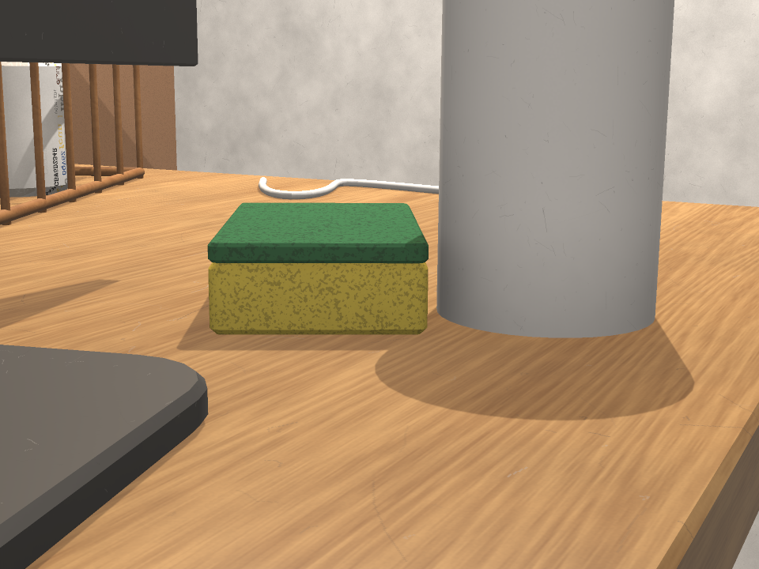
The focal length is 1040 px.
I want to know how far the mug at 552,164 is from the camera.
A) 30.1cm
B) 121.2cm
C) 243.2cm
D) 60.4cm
A) 30.1cm
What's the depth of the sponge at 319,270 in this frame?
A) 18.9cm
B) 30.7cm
B) 30.7cm
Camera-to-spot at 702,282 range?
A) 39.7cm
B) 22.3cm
A) 39.7cm
